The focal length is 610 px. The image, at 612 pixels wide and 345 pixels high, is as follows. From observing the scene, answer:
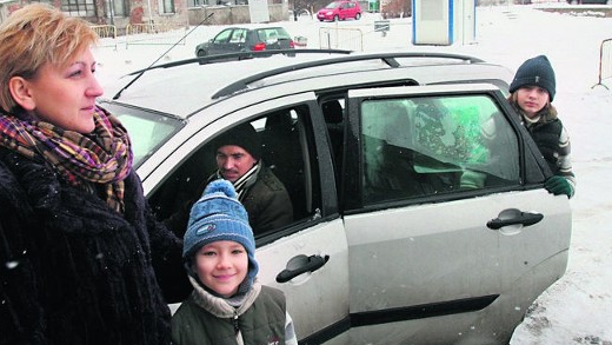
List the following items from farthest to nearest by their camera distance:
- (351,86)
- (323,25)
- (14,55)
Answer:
(323,25) > (351,86) > (14,55)

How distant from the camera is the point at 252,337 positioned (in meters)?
2.05

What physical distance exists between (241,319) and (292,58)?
2.02 meters

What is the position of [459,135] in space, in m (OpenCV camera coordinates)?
(0.79, -0.19, 3.16)

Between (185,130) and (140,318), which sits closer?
(140,318)

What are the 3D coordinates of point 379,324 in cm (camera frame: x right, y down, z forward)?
(35, 72, 288)

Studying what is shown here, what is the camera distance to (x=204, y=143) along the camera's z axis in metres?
2.49

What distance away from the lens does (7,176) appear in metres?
1.44

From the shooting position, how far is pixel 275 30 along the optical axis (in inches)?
911

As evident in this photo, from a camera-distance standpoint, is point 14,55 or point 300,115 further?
point 300,115

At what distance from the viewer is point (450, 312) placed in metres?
3.01

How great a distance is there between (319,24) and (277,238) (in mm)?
40961

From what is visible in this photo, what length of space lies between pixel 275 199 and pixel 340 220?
313 millimetres

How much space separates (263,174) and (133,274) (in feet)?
4.35

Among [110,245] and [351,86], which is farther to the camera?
[351,86]

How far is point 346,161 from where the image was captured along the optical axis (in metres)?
2.83

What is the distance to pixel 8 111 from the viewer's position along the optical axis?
5.02ft

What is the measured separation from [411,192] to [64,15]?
1.87 m

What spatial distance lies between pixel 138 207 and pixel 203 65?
6.50 ft

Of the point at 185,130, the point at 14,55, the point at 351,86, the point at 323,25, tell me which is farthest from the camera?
the point at 323,25

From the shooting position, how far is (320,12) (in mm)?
45151

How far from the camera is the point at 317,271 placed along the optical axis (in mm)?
2624

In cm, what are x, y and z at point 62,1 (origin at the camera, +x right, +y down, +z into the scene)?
(-1796, -1261, 4489)
